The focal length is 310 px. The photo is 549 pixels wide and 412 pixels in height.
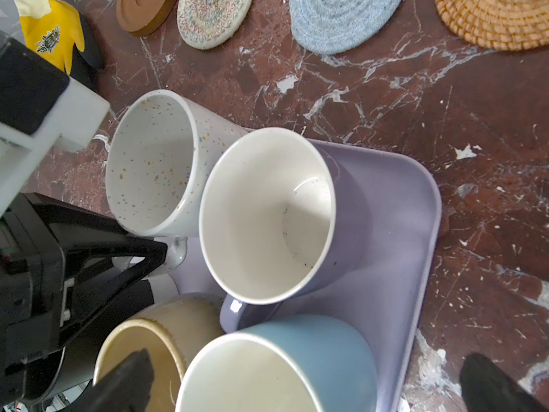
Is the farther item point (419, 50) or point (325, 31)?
point (325, 31)

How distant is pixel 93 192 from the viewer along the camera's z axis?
418mm

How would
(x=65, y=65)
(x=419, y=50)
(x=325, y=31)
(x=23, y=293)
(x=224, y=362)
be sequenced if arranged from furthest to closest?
(x=65, y=65) > (x=325, y=31) > (x=419, y=50) > (x=224, y=362) > (x=23, y=293)

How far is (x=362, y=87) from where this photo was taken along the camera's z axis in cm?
23.7

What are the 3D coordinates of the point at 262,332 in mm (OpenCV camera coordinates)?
(-5, 53, 144)

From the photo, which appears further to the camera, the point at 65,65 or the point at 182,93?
the point at 65,65

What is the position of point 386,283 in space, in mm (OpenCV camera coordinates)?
(76, 49, 210)

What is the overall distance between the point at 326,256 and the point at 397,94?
0.456 feet

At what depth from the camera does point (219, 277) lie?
7.10 inches

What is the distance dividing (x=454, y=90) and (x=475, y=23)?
4.2 centimetres

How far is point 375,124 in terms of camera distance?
0.229 meters

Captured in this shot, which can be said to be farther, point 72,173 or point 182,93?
point 72,173

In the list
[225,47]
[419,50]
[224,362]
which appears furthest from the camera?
[225,47]

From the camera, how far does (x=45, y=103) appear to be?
0.145m

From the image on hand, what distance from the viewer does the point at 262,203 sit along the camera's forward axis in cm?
23.9

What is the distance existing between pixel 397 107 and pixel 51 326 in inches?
9.30

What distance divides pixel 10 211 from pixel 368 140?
220 mm

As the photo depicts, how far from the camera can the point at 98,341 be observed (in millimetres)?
237

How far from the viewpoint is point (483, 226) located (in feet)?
0.607

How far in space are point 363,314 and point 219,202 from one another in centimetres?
12.2

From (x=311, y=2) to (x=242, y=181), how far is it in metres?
0.168

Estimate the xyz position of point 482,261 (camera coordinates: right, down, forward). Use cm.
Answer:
(12.8, 3.2, 18.4)

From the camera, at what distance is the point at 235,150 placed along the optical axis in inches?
7.31
